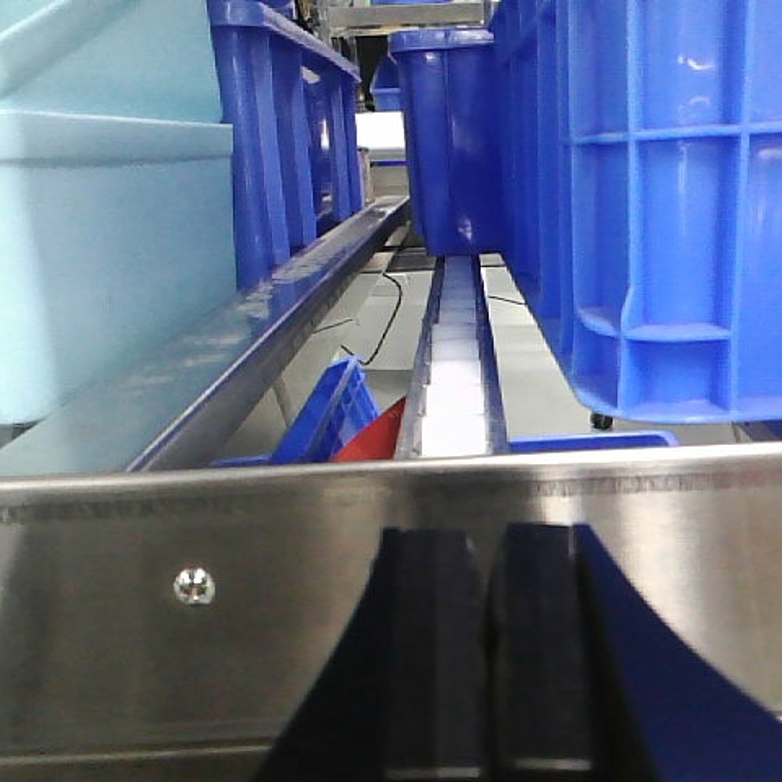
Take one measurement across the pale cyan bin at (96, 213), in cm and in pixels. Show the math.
True size ≈ 9.4 cm
Edge pixels: (96, 118), (96, 377)
Apparent size = 377 − 118 = 259 px
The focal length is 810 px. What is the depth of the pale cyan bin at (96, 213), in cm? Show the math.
Depth = focal length × true size / apparent size = 810 × 9.4 / 259 = 29.4 cm
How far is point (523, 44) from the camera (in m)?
0.399
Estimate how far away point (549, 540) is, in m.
0.105
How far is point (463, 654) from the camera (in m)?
0.082
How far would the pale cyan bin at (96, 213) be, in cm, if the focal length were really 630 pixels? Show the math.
Depth = focal length × true size / apparent size = 630 × 9.4 / 259 = 22.9 cm
